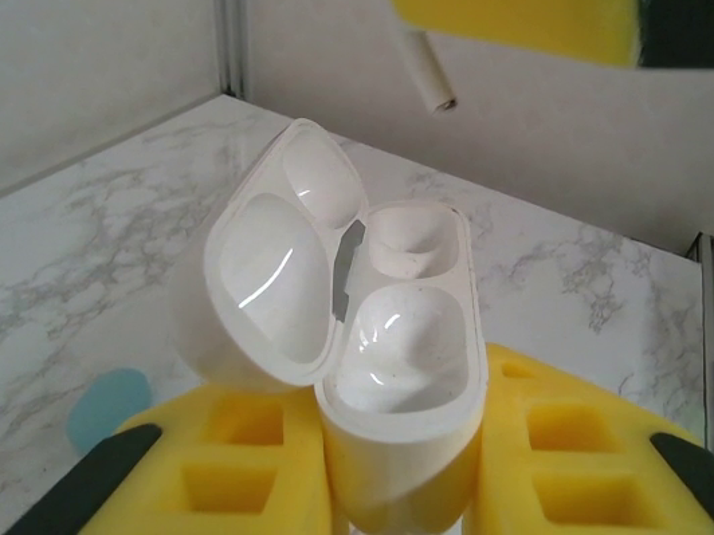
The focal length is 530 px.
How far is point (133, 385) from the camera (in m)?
0.370
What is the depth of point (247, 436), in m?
0.069
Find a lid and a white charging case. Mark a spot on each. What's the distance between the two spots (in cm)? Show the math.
Lid: at (258, 286), depth ≈ 6.7 cm
White charging case: at (302, 286), depth ≈ 7.3 cm
Difference across the image ≈ 0.5 cm
Depth difference = 7.3 − 6.7 = 0.6 cm
Straight-line distance = √(difference across the image² + depth difference²) = √(0.5² + 0.6²) = 0.8 cm
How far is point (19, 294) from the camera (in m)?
0.454
